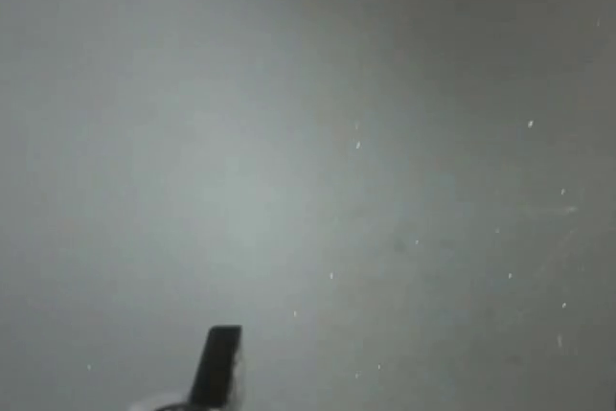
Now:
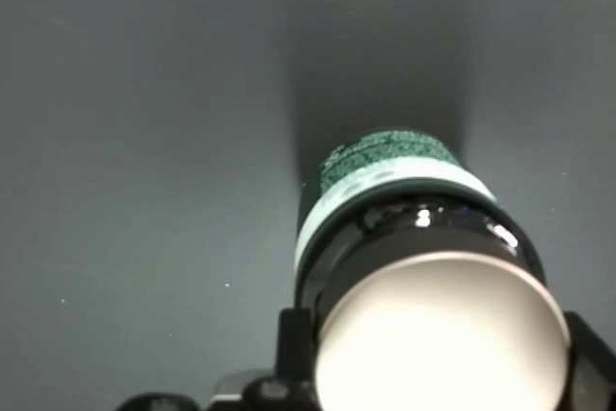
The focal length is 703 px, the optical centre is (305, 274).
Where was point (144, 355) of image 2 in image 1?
out of view
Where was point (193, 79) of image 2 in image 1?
out of view
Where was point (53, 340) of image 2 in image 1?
out of view
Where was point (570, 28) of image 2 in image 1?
out of view
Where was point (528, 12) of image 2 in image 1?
out of view
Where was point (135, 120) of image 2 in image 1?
out of view
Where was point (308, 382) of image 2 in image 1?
on the gripper
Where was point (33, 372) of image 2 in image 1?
out of view
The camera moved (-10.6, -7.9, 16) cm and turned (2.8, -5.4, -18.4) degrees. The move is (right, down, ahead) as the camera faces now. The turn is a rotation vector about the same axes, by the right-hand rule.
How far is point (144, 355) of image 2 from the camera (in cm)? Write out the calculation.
Same point in image 1: out of view, so can't triangulate
Depth by eye ≈ 31.4 cm
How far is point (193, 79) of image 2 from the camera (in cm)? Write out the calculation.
Same point in image 1: out of view, so can't triangulate
Depth by eye ≈ 26.7 cm
